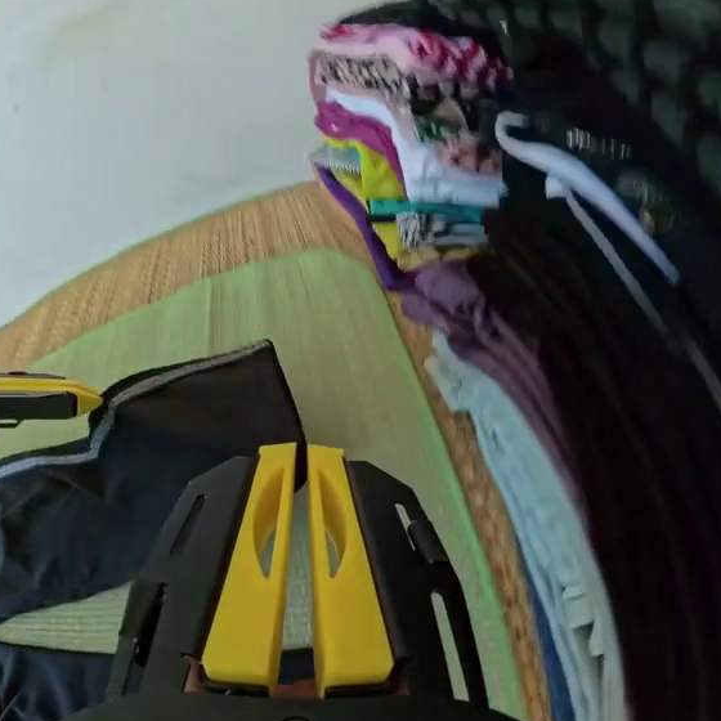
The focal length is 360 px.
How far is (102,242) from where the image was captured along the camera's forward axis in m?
0.676

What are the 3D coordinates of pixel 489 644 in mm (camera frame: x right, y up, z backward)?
(104, -193, -201)

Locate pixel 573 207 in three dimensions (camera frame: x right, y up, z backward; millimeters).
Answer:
(118, 90, -182)

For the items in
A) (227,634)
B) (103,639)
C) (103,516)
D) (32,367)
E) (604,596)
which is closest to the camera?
(227,634)

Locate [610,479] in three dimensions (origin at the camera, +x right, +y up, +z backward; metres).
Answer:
(0.140, -0.054, -0.168)

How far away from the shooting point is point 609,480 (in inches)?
6.63

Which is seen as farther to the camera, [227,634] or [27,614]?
[27,614]

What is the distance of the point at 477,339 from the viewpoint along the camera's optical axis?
0.266m

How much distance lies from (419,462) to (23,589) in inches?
18.67

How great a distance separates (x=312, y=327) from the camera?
0.435 m

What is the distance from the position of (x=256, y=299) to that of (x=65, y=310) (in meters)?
0.489

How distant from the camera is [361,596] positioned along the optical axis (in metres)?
0.063

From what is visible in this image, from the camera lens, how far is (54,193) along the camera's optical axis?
55.8cm

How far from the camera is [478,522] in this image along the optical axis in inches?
10.48

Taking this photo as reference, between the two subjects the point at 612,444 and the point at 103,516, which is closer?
the point at 612,444

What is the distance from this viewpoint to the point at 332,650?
0.168 ft

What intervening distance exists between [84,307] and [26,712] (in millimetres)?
693

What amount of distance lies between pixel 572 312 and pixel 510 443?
0.095 m

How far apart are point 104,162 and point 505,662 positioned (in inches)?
36.96

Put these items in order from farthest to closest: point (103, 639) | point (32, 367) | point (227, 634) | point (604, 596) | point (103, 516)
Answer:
point (32, 367), point (103, 516), point (103, 639), point (604, 596), point (227, 634)

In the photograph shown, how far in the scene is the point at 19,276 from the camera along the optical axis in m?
0.629

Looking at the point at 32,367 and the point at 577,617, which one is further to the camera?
the point at 32,367

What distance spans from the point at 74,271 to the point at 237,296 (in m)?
0.536
